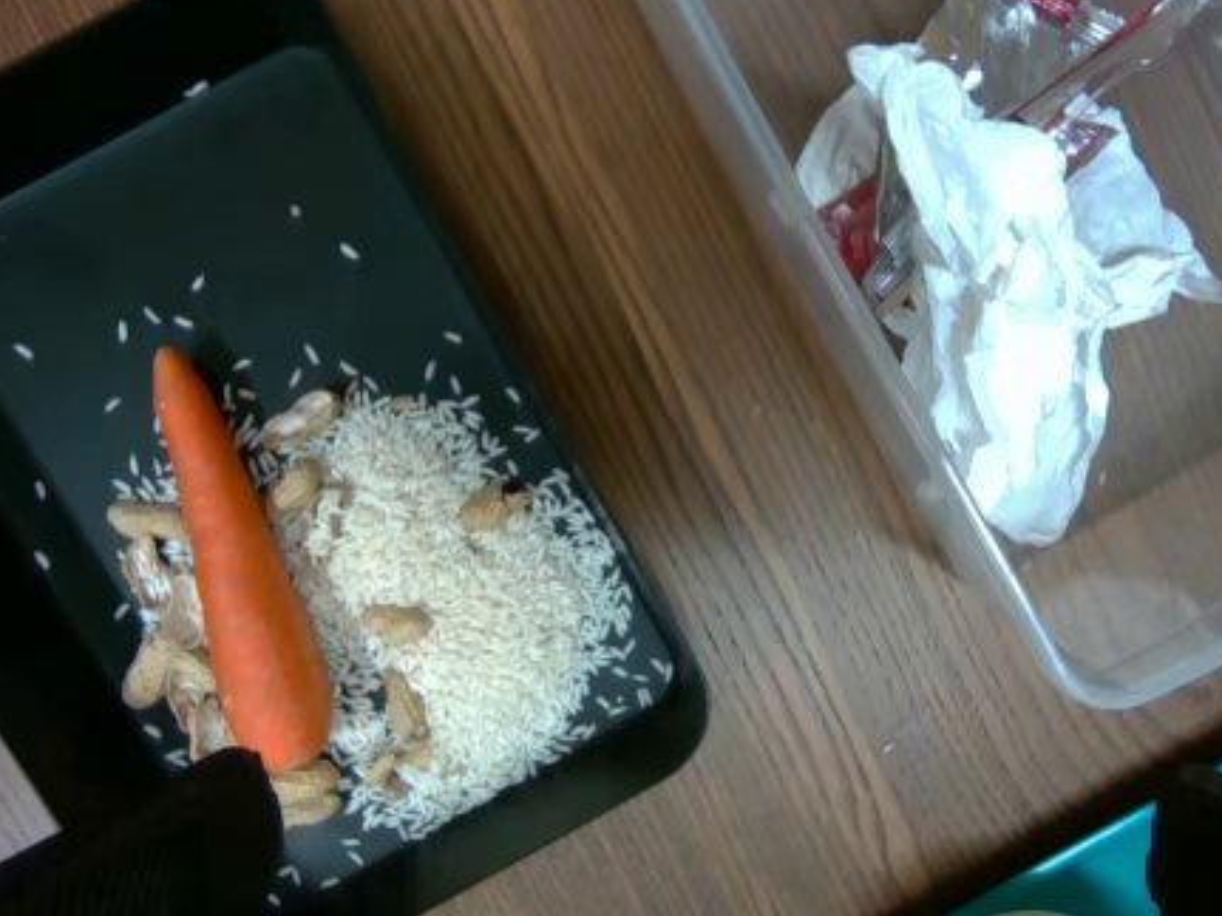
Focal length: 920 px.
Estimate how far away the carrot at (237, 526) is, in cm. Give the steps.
True size: about 12.1 cm
Opposite edges: (205, 388), (293, 766)
Size in the image = sqrt((293 - 205)^2 + (766 - 388)^2) = 388 px
Distance from the camera = focal length * true size / size in the image = 920 * 12.1 / 388 = 28.7 cm
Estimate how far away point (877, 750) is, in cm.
32.4
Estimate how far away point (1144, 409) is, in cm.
32.2
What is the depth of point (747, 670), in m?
0.319
